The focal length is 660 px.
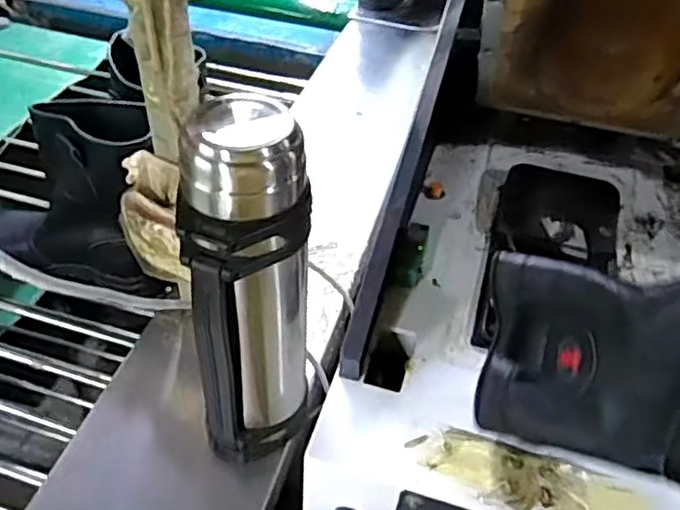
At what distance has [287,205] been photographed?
1.804ft

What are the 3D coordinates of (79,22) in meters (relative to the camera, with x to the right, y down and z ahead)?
(-0.657, -0.586, 1.660)

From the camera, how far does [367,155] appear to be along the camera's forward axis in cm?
118.8

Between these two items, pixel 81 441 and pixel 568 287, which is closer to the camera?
pixel 568 287

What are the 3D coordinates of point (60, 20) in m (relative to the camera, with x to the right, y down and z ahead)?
(-0.691, -0.579, 1.626)

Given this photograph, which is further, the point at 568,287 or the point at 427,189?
the point at 427,189

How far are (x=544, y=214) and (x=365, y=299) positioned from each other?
1.060ft

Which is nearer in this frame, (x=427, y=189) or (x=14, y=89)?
(x=427, y=189)

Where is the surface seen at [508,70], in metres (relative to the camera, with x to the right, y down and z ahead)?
(0.199, -0.218, 0.778)

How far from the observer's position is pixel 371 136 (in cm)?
123.1

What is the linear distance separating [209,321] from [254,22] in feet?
3.75

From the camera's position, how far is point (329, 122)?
1281 millimetres

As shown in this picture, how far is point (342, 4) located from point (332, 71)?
15.44 inches

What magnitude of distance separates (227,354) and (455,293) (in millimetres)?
275

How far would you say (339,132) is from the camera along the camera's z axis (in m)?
1.25

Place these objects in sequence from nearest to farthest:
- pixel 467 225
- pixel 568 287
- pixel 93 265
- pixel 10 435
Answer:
pixel 568 287 → pixel 467 225 → pixel 93 265 → pixel 10 435

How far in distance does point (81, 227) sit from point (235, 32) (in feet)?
2.60

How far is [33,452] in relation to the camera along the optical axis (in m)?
1.14

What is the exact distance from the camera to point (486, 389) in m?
0.58

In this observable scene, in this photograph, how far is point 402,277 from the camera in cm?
74.8

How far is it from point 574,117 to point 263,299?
0.51 m

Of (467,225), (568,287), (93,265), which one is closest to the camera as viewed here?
(568,287)

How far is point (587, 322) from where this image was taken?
1.725 feet
